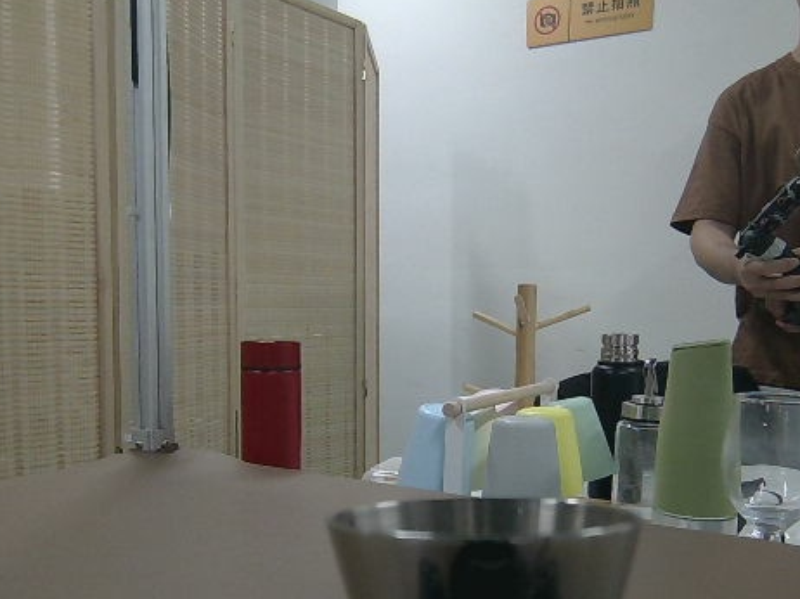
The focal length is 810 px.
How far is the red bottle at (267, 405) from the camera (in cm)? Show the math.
True size ≈ 6.0 cm
Opposite edges: (241, 405), (300, 405)
Size in the image = 300 − 241 = 59 px
Depth = focal length × true size ÷ size in the image = 810 × 6.0 ÷ 59 = 82.4 cm
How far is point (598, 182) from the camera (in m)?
2.531
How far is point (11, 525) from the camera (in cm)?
57.8
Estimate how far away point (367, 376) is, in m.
2.064
